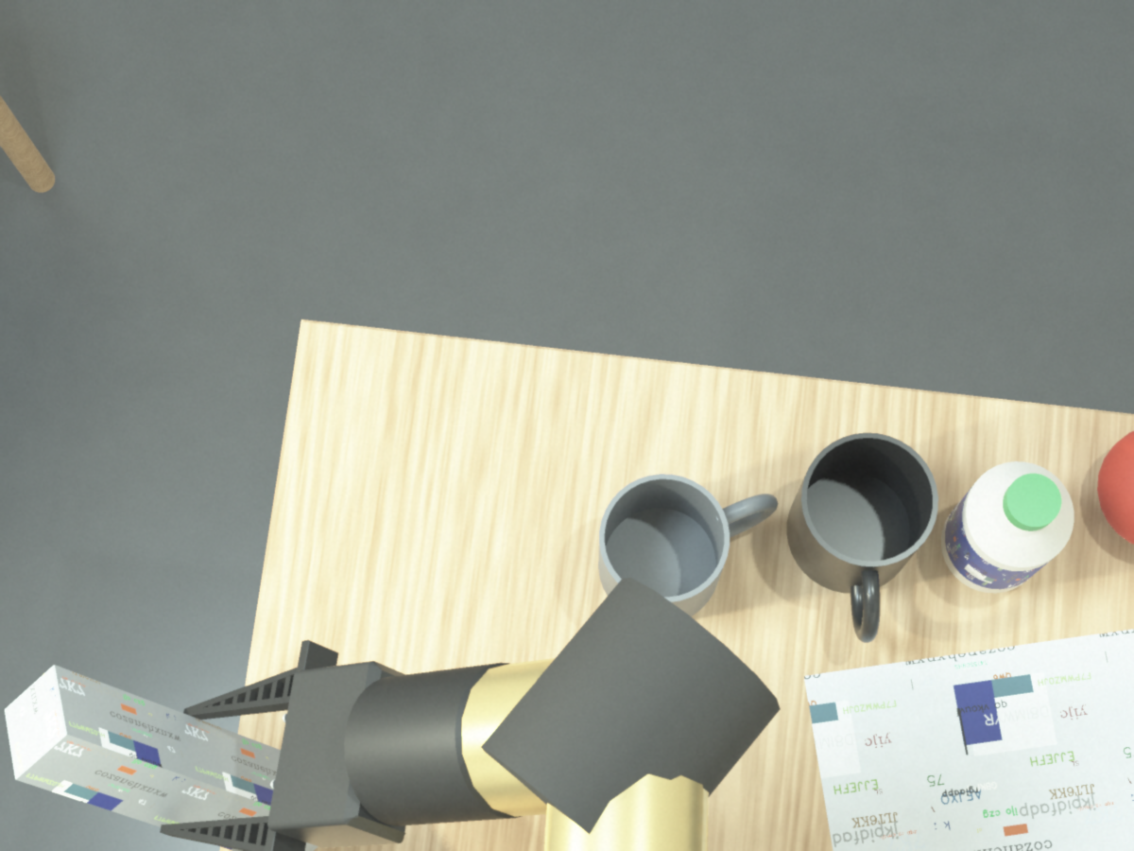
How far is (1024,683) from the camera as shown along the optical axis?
132.0 centimetres

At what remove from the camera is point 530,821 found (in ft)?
4.278

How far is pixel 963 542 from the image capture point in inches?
50.13

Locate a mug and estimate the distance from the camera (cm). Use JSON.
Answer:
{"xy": [673, 537], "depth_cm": 133.9}

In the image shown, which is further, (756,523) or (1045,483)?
(756,523)

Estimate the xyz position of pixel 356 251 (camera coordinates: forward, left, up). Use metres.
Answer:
(2.293, 0.218, 0.181)

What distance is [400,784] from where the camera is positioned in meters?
1.025

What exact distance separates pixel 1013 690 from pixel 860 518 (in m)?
0.136

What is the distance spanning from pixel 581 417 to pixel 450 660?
169 mm

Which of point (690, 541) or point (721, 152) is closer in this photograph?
point (690, 541)

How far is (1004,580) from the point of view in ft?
4.222

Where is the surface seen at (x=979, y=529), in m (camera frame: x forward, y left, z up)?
(1.243, -0.232, -0.058)

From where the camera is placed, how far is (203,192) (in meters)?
2.310

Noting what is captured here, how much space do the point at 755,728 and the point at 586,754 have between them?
81 mm

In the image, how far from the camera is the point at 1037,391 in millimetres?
2252

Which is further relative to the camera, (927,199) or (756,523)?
(927,199)

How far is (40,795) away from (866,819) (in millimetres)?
1114

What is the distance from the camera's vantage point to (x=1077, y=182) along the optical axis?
2.304m

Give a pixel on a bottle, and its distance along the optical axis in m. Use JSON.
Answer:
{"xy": [1007, 527], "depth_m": 1.228}
